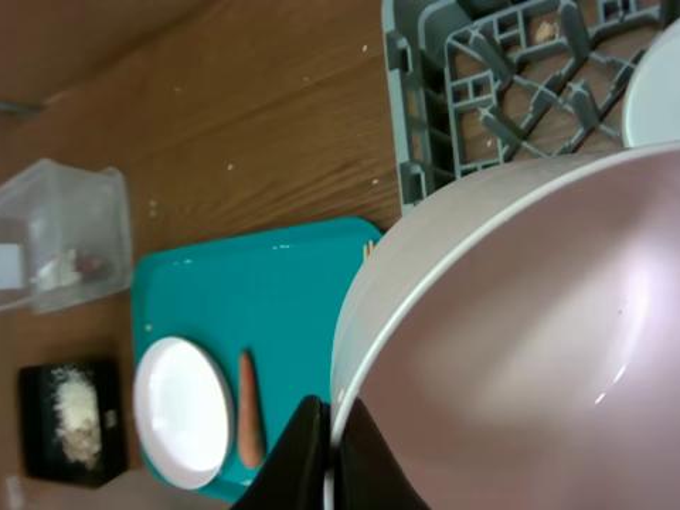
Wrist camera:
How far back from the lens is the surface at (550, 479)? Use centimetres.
Around 15.3 centimetres.
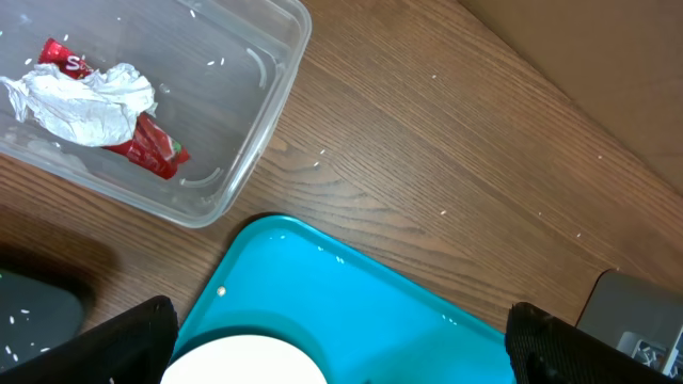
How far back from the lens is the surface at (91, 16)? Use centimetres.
Around 30.6 centimetres.
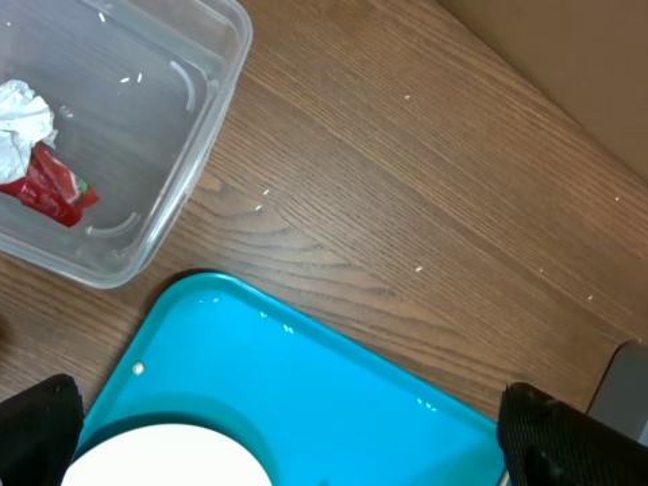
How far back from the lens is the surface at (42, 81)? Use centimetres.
Around 30.6 centimetres.
